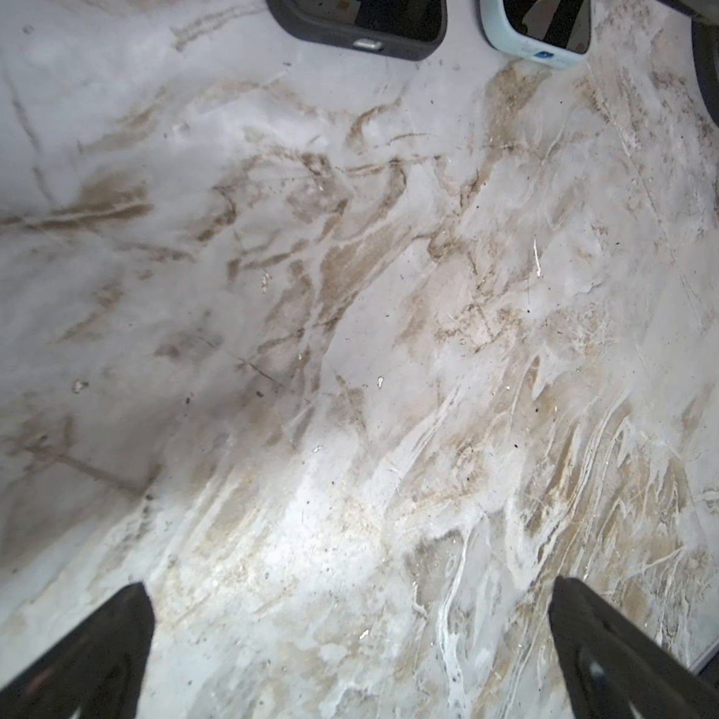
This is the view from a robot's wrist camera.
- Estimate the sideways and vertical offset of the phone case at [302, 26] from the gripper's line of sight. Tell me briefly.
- 1.5 cm to the left and 12.6 cm up, roughly.
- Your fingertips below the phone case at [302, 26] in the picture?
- Yes.
